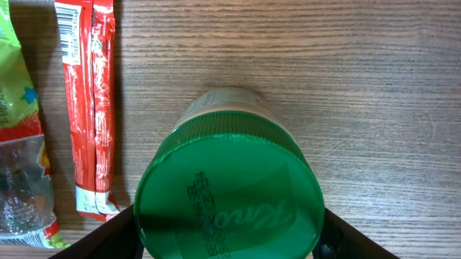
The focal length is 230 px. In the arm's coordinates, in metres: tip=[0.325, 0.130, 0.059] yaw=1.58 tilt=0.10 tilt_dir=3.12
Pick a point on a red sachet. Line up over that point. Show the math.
Red sachet: pixel (92, 108)
Going straight down, the gripper lands at: (227, 214)
Offset right in the picture: about -0.085 m
Offset up in the picture: about 0.030 m
Picture right, in the arm's axes = (cos(yaw), sin(yaw)) = (cos(1.58), sin(1.58)) = (-0.009, 1.000)
Picture up, in the arm's axes = (-sin(yaw), cos(yaw)) = (-1.000, -0.009)
Move = offset right * picture right + offset up * picture up = -0.085 * (-0.009, 1.000) + 0.030 * (-1.000, -0.009) = (-0.029, -0.085) m
Goal = tip + move = (0.325, 0.130) + (-0.029, -0.085) = (0.296, 0.045) m
Distance to move = sqrt((-0.029)^2 + (-0.085)^2) = 0.090 m
Lined up to begin with (within 0.02 m)? 0.090 >= 0.02, so no
